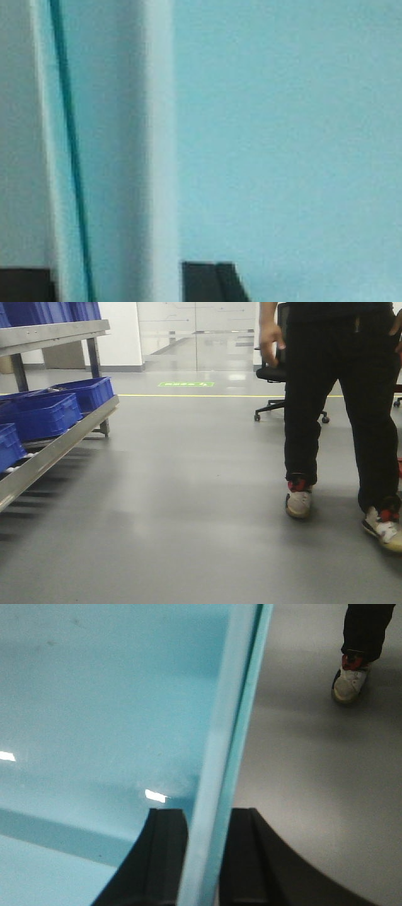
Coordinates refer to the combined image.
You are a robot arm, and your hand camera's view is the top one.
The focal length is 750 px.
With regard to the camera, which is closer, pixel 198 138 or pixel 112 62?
pixel 112 62

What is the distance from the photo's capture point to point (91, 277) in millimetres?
97

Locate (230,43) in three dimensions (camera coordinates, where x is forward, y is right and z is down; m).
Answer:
(0.190, 0.007, -0.027)

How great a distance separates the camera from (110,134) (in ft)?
0.29

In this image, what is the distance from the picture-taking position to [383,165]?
208 millimetres

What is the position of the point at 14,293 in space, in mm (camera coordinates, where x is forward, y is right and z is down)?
(95, -24, 19)

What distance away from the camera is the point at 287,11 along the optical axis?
195 mm

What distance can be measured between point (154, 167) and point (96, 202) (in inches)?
0.89

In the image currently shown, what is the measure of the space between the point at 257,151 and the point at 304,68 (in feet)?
0.08

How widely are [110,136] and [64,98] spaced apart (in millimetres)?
24

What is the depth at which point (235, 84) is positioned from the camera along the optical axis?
0.19 m

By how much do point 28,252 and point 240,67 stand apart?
0.269ft

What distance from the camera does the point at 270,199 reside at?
194mm

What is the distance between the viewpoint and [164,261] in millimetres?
76

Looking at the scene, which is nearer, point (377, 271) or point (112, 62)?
point (112, 62)

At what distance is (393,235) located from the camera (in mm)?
211
